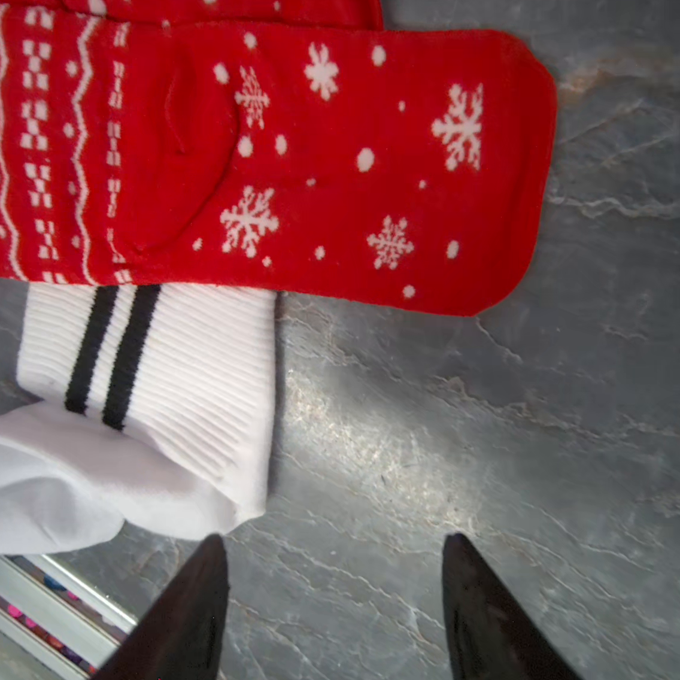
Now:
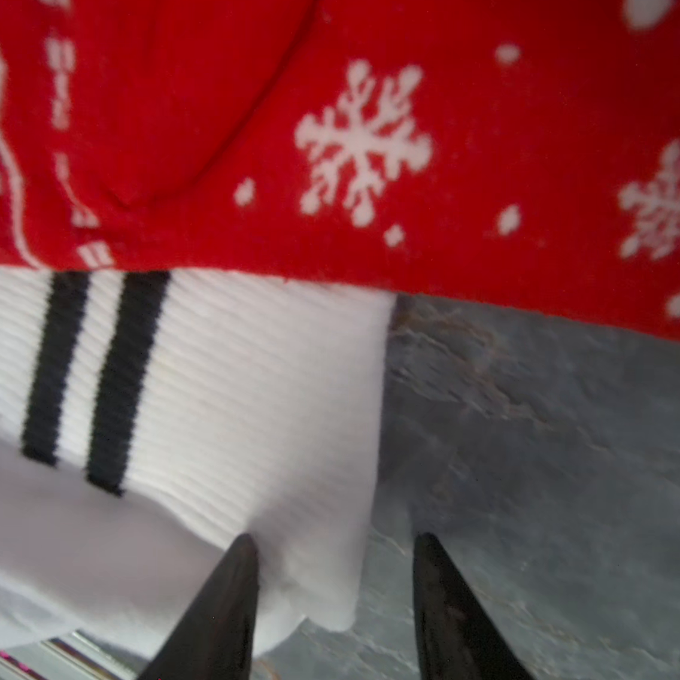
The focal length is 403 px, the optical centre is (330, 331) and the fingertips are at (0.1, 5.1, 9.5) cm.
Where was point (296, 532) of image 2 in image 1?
[227, 451]
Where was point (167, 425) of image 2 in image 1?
[154, 376]
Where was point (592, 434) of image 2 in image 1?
[391, 370]
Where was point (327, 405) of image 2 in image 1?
[245, 358]
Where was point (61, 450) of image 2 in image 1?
[89, 400]
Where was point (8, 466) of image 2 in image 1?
[54, 416]
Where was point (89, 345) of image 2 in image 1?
[113, 331]
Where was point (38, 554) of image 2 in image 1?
[74, 452]
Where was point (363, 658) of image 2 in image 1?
[282, 559]
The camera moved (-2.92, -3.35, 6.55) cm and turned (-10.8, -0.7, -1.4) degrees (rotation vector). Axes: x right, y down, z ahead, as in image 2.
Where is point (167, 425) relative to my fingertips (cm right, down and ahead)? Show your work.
Match in image 1: (154, 376)
Lens distortion: small
Corrected for the turn = (154, 376) rotated by (10.8, 0.7, 1.4) degrees = (160, 296)
Shift in y = 296 - 425 = -129 px
Pixels from centre = 296 - 331 = -35 px
Depth = (focal length * move down - pixels from centre * move ahead) / shift = (403 * (-3.35) - (-35) * 6.55) / (-129) = (-1350.05 - (-229.25)) / (-129) = -1120.8 / (-129) = 8.7 cm
Right of the camera = (x - centre x) * depth / focal length = (167 - 330) * 8.7 / 403 = -3.5 cm
Down from the camera = (y - centre y) * depth / focal length = (425 - 331) * 8.7 / 403 = 2.0 cm
From the fingertips = (right, down, depth) - fingertips = (-3.5, 2.0, 8.7) - (0.1, 5.1, 9.5) = (-3.6, -3.1, -0.8) cm
Between the fingers? no
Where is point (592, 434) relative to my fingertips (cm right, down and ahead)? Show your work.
Match in image 1: (391, 370)
Lens distortion: small
Corrected for the turn = (391, 370) rotated by (10.8, 0.7, 1.4) degrees = (396, 295)
Shift in x = 396 - 592 = -196 px
Pixels from centre = 396 - 330 = 66 px
Depth = (focal length * move right - pixels from centre * move ahead) / shift = (403 * (-2.92) - 66 * 6.55) / (-196) = (-1176.76 - 432.3) / (-196) = -1609.06 / (-196) = 8.2 cm
Right of the camera = (x - centre x) * depth / focal length = (592 - 330) * 8.2 / 403 = 5.3 cm
Down from the camera = (y - centre y) * depth / focal length = (434 - 331) * 8.2 / 403 = 2.1 cm
From the fingertips = (right, down, depth) - fingertips = (5.3, 2.1, 8.2) - (0.1, 5.1, 9.5) = (5.2, -3.0, -1.3) cm
Between the fingers? no
